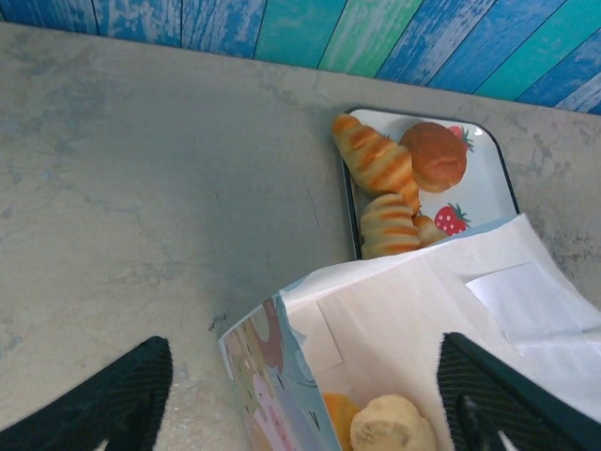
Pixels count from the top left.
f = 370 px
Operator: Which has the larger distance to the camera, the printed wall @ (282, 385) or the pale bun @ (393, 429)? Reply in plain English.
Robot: Of the printed wall @ (282, 385) and the pale bun @ (393, 429), the one sitting further away is the pale bun.
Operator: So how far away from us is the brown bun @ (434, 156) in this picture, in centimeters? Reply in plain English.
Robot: Measured from the camera, the brown bun @ (434, 156) is 46 centimeters away.
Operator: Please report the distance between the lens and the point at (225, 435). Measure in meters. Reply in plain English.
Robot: The point at (225, 435) sits 0.32 meters from the camera.
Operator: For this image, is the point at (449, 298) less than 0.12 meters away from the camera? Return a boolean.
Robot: False
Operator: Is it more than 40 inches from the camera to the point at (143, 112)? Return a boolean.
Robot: False
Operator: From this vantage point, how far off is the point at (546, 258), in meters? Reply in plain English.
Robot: The point at (546, 258) sits 0.15 meters from the camera.
